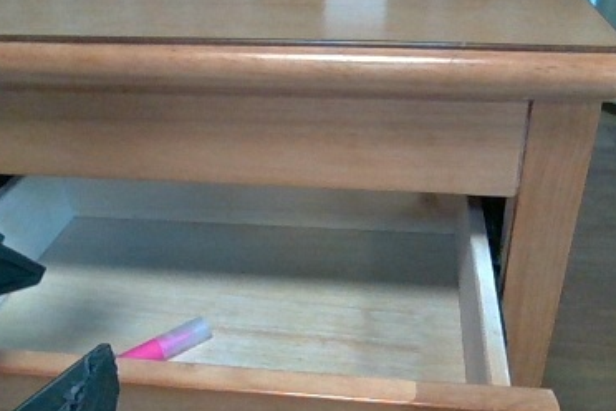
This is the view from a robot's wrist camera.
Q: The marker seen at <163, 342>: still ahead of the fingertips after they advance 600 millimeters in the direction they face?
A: no
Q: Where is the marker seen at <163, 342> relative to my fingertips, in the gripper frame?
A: left by 11.1 centimeters, down by 21.5 centimeters, forward by 25.0 centimeters
